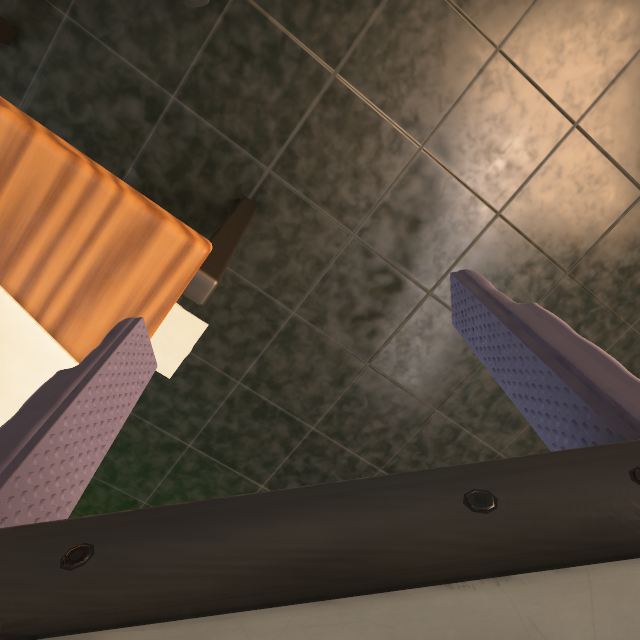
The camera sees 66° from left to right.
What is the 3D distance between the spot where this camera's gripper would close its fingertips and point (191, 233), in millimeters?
467

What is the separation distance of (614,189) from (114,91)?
1396 mm

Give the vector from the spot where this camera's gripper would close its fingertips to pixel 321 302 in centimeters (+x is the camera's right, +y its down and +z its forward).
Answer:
(1.3, -5.4, 127.8)

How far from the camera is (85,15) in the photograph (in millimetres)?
1189

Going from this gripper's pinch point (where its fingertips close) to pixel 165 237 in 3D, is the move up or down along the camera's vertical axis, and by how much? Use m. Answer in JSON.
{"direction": "up", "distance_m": 0.105}

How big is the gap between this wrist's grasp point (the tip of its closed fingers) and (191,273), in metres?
0.46

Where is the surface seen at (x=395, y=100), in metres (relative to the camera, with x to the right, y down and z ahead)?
(0.199, -0.580, 1.287)

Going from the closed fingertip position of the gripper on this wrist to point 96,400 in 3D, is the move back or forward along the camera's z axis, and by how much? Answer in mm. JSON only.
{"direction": "back", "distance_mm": 55}

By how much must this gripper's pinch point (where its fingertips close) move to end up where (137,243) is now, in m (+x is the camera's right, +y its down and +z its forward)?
(-0.224, -0.097, 0.411)

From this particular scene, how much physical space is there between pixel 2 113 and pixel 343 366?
1.17 meters

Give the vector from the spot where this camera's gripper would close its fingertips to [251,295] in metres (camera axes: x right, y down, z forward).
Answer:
(-0.198, -0.074, 1.261)

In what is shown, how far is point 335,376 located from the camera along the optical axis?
1582 mm

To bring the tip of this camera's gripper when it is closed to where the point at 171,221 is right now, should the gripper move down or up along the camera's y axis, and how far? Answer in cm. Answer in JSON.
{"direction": "up", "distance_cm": 12.6}

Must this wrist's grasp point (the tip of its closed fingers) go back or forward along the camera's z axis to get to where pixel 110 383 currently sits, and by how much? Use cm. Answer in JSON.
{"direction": "back", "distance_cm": 4.2}

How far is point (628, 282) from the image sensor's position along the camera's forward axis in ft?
4.93

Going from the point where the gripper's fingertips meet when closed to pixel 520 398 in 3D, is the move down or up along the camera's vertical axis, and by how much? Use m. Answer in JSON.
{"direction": "down", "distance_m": 0.023}

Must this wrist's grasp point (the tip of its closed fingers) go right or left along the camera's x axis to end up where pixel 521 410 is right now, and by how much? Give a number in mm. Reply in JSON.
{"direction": "right", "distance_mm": 68}

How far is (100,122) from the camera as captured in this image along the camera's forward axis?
1.28m

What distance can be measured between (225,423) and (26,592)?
5.312 feet

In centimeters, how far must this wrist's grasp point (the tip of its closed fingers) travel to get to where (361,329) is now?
132.4
